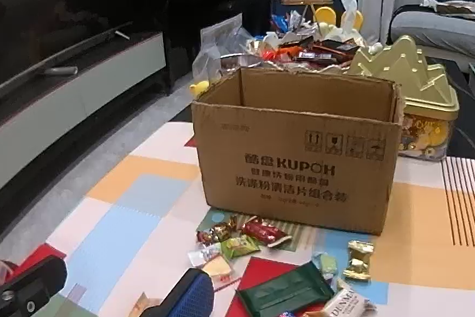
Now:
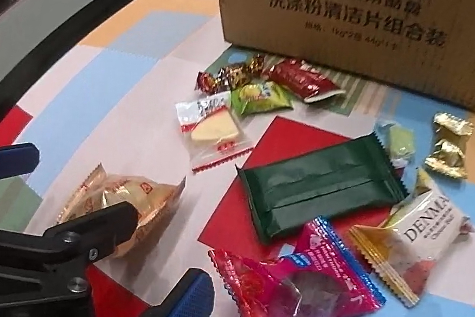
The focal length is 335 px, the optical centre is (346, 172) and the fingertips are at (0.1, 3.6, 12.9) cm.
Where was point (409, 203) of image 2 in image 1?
[333, 297]
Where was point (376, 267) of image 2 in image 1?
out of view
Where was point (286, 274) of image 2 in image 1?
out of view
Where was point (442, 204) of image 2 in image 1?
[350, 295]
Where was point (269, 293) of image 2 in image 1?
out of view
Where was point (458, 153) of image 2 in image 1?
[362, 264]
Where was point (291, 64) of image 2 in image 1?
[255, 222]
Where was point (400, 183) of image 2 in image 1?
[329, 288]
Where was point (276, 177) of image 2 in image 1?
[258, 293]
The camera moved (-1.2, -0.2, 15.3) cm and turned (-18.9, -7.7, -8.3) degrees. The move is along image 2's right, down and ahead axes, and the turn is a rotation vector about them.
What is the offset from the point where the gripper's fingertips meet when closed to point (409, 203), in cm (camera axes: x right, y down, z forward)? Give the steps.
Match in image 1: (333, 297)
Lens distortion: too large to triangulate
Depth by eye ~ 16.9 cm
Right of the camera = (x - centre x) * depth / focal length = (409 - 346) * 16.9 / 335 = 3.2 cm
Down from the camera = (y - centre y) * depth / focal length = (203 - 172) * 16.9 / 335 = 1.6 cm
Offset = (right, down, depth) - fingertips = (3.2, 1.6, 16.9) - (0.1, 3.6, 12.9) = (3.1, -2.0, 4.0) cm
Would the fingertips close on that exact spot? no
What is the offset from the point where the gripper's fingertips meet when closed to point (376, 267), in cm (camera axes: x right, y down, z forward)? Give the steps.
Match in image 1: out of view, so can't triangulate
Depth by eye ~ 16.4 cm
Right of the camera ~ 1.5 cm
Down from the camera ~ 4.8 cm
Offset = (right, down, depth) - fingertips = (1.5, 4.8, 16.4) - (0.1, 3.6, 12.9) = (1.4, 1.2, 3.5) cm
Would the fingertips close on that exact spot? no
